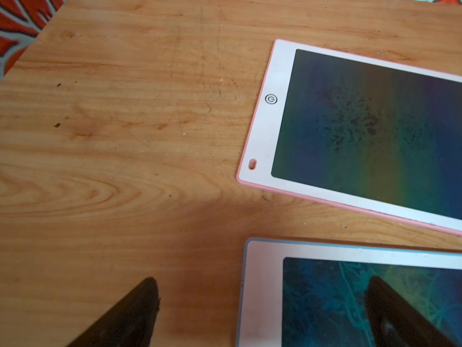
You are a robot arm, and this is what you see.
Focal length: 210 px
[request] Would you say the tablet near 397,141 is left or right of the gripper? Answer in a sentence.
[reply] Compared with the jaws, the tablet near 397,141 is off to the right.
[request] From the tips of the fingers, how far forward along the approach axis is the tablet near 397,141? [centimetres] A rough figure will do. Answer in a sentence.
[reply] In the gripper's forward direction, the gap from the tips to the tablet near 397,141 measures 13 cm.
